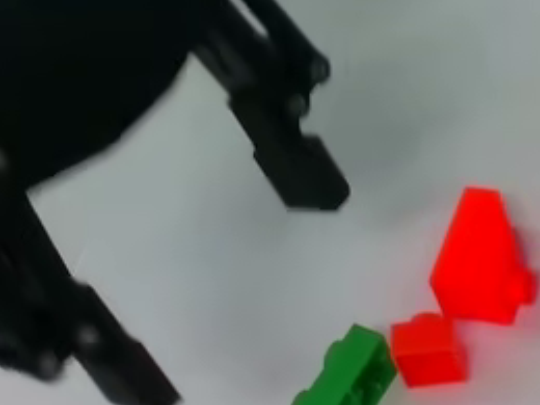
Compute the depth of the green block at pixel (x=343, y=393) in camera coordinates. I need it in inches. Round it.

12 in.

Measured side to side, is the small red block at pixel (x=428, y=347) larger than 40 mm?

No.

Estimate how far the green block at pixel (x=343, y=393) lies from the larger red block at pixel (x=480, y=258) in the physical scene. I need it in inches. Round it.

2 in.

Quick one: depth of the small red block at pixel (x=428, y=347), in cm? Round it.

30 cm.

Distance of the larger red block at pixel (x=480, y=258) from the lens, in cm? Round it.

31 cm.

